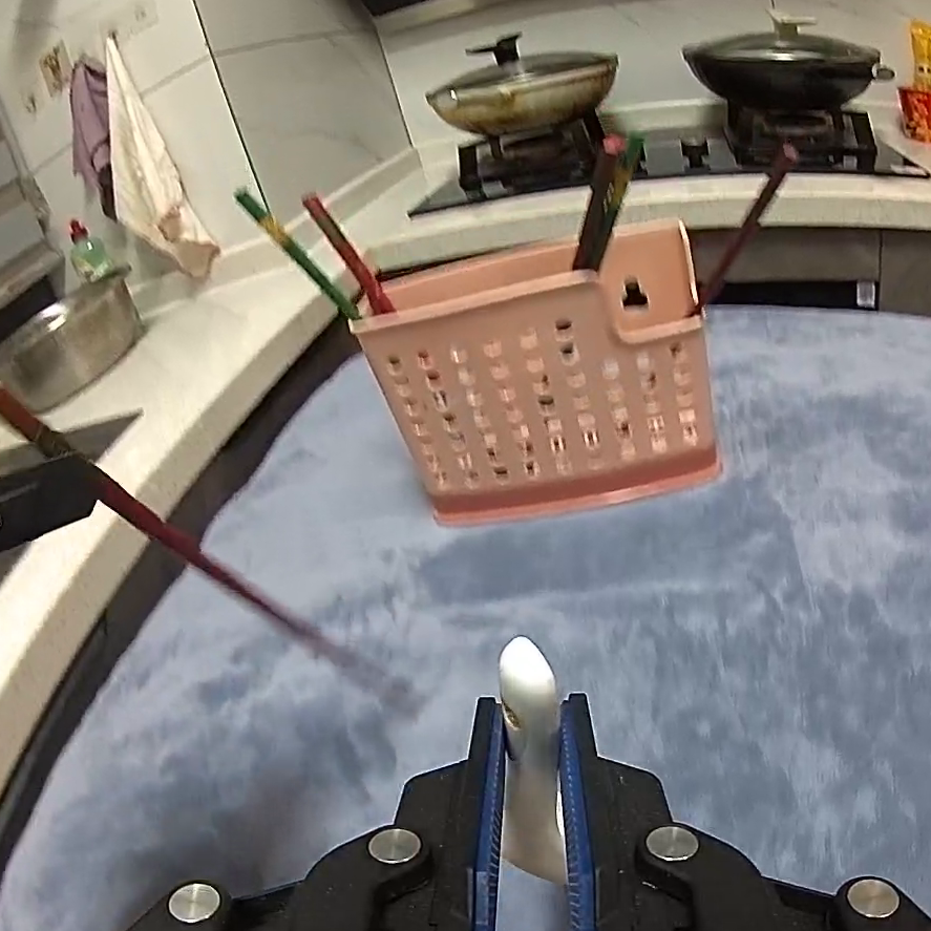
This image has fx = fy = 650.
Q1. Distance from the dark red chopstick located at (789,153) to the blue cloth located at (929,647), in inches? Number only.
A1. 9.1

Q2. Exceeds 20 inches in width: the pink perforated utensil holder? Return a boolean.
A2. false

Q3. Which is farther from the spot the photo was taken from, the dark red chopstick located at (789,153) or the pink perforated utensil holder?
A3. pink perforated utensil holder

